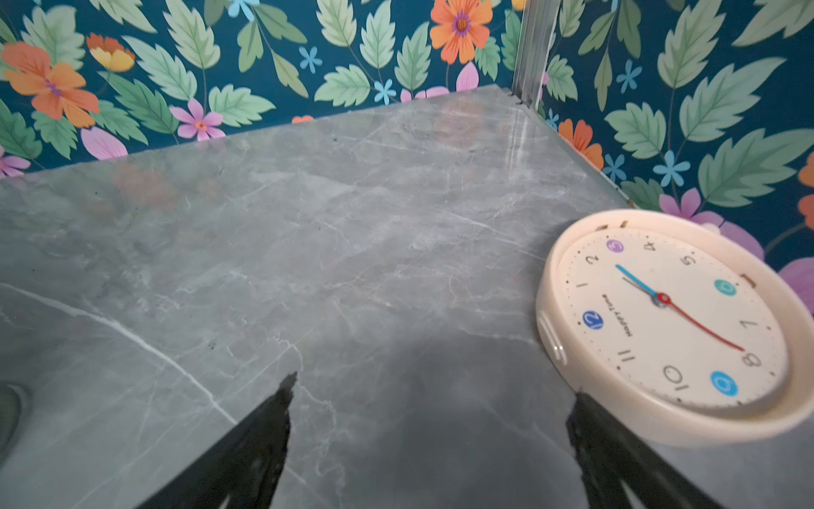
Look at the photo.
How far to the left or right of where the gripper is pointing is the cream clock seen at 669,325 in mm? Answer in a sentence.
Compared with the fingertips, the cream clock seen at 669,325 sits off to the side by 133 millimetres to the right.
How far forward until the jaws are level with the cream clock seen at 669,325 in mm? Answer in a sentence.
Projected onto the approach axis, the distance from the fingertips to the cream clock seen at 669,325 comes to 59 millimetres.
